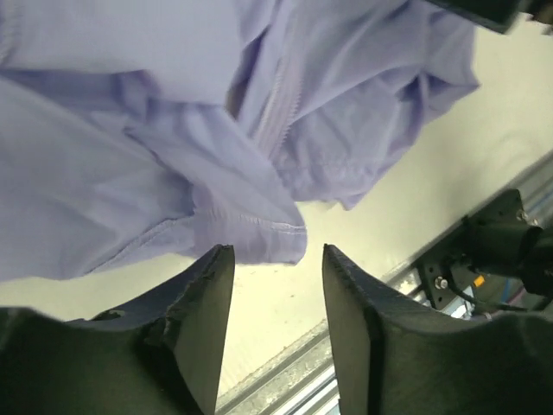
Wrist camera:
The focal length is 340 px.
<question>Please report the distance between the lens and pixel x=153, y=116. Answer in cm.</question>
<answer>Around 20.2 cm.</answer>
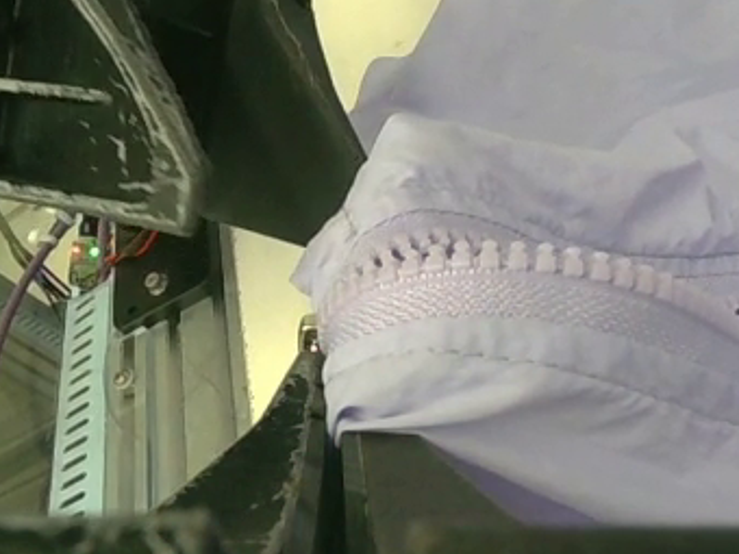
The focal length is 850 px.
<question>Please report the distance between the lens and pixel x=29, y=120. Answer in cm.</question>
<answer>Around 18.9 cm.</answer>
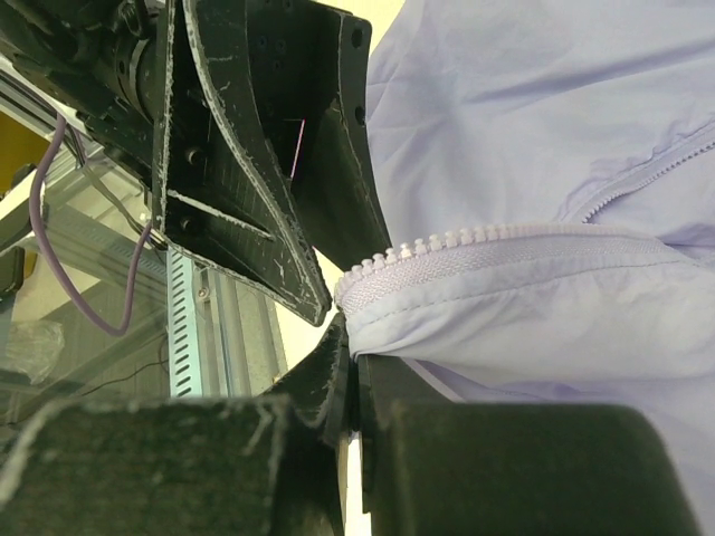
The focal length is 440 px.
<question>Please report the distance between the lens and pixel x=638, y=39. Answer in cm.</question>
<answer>Around 29.1 cm.</answer>
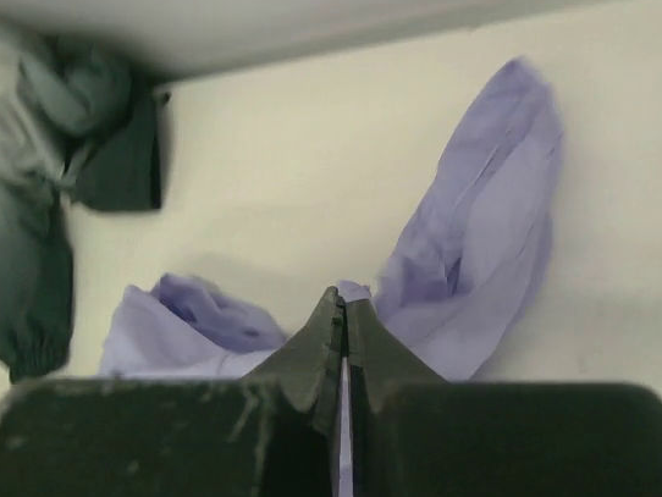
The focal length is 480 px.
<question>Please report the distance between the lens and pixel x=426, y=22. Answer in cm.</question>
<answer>Around 45.2 cm.</answer>
